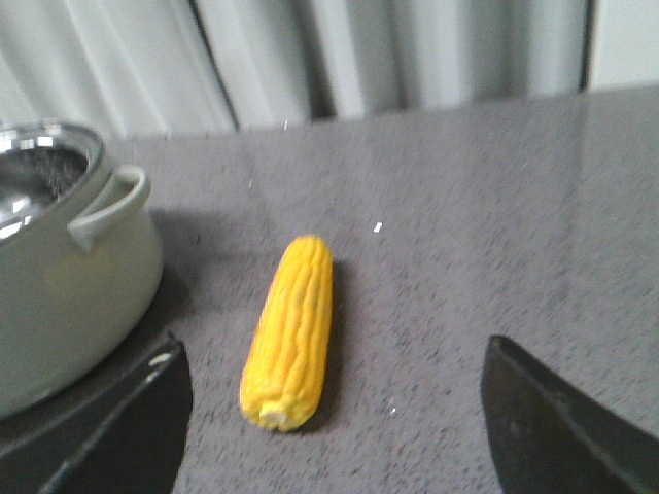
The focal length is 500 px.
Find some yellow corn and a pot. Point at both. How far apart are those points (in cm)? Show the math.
Yellow corn: at (284, 367), depth ~ 29.5 cm
Pot: at (80, 249), depth ~ 33.5 cm
Gap across the image ~ 15.4 cm
Depth gap = 33.5 - 29.5 = 4.0 cm
Total distance = sqrt(gap across the image**2 + depth gap**2) = sqrt(15.4**2 + 4.0**2) = 15.9 cm
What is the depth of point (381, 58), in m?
0.658
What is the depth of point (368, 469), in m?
0.287
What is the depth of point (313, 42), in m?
0.663
